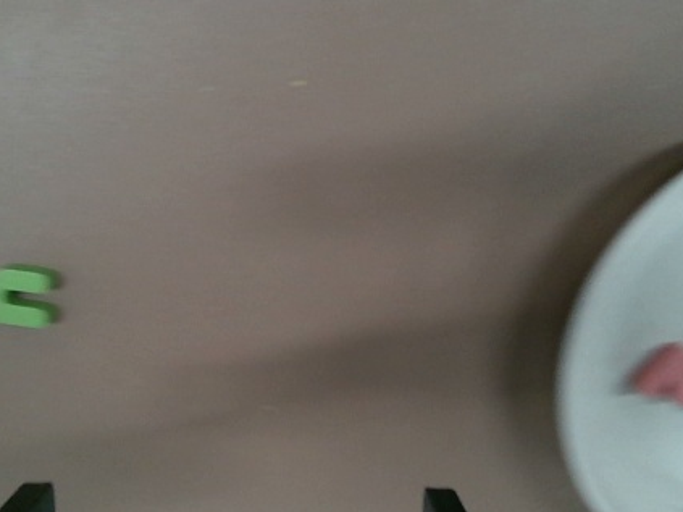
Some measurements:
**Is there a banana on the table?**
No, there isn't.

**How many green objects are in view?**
There is one green object in view.

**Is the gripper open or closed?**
It's open.

**What's the distance from my viewpoint to the spot at column 410, row 49? Round it.**
23 cm.

**Compare the depth of the spot at column 462, row 88 and the spot at column 464, row 472; which is closer to the camera?**
The spot at column 462, row 88.

**In this photo, does the spot @ column 636, row 482 lie less than 20 cm from the point the shot was taken from?**
No.

